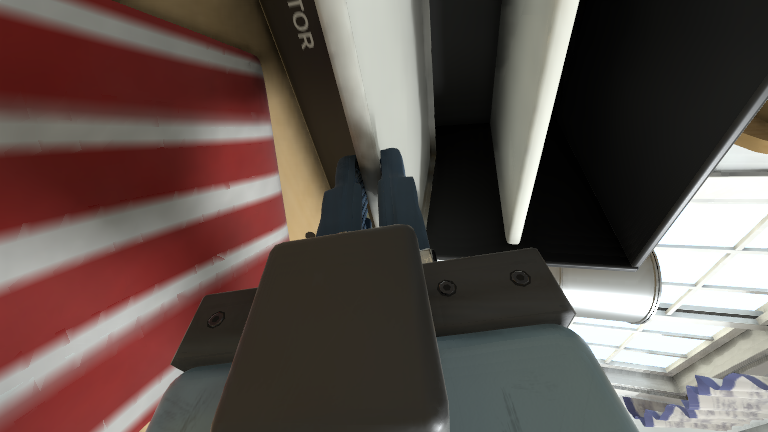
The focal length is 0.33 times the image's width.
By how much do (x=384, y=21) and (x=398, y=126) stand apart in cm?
6.9

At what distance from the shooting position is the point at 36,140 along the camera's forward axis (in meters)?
0.079

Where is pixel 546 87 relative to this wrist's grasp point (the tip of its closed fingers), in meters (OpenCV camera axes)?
(0.115, -0.062, 0.028)

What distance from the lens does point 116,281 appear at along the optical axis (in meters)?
0.098

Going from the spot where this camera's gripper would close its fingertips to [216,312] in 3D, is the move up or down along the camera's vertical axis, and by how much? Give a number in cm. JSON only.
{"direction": "down", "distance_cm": 5.0}

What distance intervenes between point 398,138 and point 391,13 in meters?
0.083

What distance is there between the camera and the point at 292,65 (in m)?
0.194

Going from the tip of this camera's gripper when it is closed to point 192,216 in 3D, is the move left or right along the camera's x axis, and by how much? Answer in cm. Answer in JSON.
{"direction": "left", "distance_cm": 8.1}

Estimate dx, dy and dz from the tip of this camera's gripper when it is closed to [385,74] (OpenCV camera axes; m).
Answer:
(0.007, -0.066, 0.020)

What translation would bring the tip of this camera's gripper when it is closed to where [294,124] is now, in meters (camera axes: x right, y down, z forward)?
(-0.063, -0.047, 0.058)

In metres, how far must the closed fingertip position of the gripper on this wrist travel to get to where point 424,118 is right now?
0.243

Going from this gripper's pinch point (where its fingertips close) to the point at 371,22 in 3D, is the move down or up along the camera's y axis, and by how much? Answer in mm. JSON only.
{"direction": "up", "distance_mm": 79}

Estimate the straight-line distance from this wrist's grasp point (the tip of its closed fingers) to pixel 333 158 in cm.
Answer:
9.8

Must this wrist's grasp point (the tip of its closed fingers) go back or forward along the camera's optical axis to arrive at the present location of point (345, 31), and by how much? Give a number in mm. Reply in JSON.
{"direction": "back", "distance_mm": 58}

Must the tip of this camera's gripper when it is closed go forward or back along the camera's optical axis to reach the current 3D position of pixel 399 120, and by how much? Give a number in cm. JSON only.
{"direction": "forward", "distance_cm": 6.3}

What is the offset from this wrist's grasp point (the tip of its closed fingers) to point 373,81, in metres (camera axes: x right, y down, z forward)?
(0.000, -0.050, -0.003)

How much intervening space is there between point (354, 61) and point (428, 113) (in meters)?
0.321

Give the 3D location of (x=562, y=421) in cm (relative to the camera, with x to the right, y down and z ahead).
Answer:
(3.0, 3.4, 4.6)

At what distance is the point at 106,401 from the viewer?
95 mm

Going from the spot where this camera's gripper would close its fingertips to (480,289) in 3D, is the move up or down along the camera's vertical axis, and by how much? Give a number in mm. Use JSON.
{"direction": "down", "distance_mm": 42}
